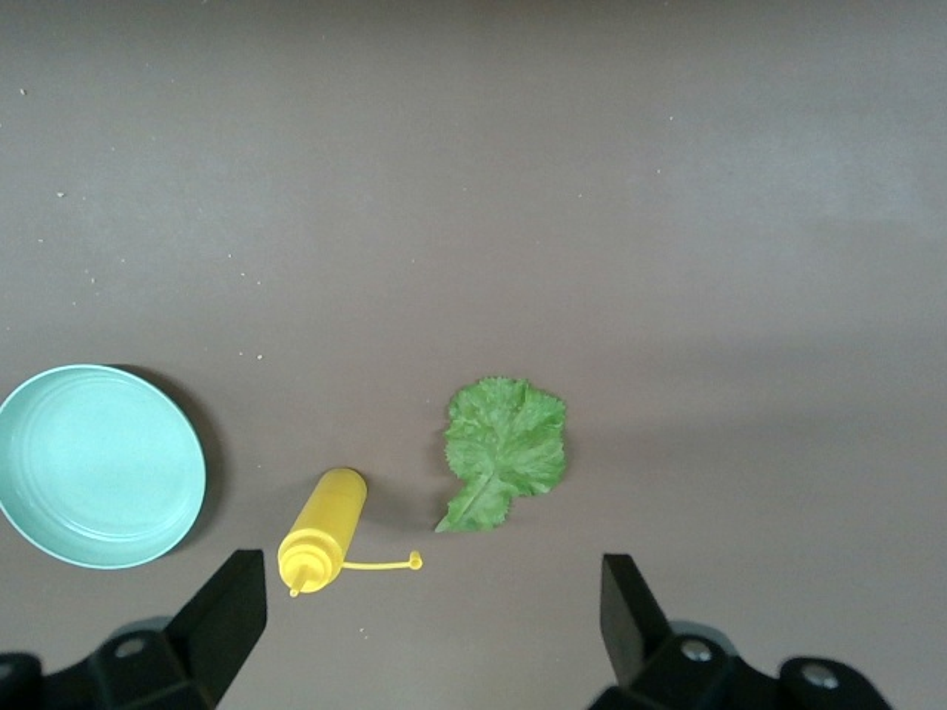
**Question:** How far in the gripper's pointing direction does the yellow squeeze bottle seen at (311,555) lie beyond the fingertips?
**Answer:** 23.3 cm

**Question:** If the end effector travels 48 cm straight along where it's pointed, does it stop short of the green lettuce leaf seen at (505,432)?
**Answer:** no

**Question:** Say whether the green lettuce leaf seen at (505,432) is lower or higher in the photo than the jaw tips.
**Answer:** higher

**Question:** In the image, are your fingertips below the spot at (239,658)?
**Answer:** no

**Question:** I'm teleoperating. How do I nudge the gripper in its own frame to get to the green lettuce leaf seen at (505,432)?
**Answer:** 4.1 cm to the right; 5.3 cm down; 36.8 cm forward

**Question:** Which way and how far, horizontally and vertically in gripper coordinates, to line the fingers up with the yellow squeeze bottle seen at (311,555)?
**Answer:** 10.5 cm to the left; 10.9 cm down

